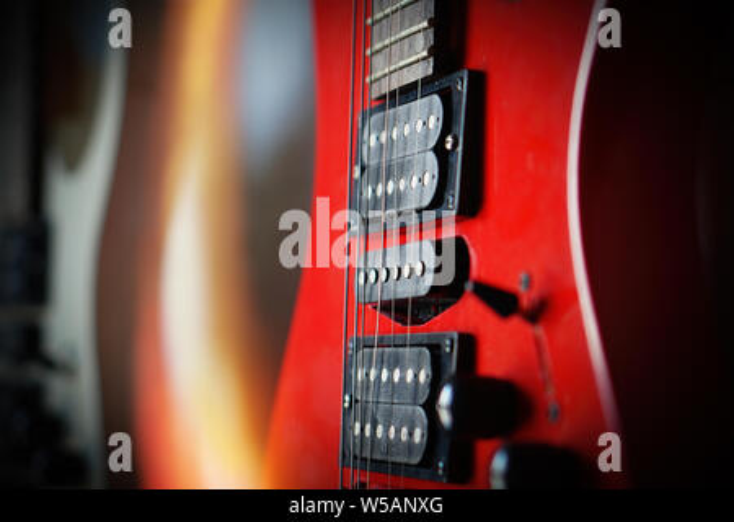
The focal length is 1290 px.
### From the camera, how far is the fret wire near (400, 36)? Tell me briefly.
Estimated at 414 millimeters.

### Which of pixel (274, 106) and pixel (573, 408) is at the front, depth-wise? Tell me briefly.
Looks like pixel (573, 408).

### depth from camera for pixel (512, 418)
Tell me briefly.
Looks like 355 millimeters.

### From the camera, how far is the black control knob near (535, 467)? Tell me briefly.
Maybe 335 millimeters.

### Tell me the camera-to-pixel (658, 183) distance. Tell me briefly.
The camera is 340 millimeters from pixel (658, 183).

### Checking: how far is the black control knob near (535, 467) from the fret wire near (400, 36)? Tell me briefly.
That's roughly 152 millimeters.

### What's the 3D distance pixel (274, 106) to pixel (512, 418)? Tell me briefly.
Just about 191 millimeters.

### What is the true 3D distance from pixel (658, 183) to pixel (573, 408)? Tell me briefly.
Roughly 64 millimeters.

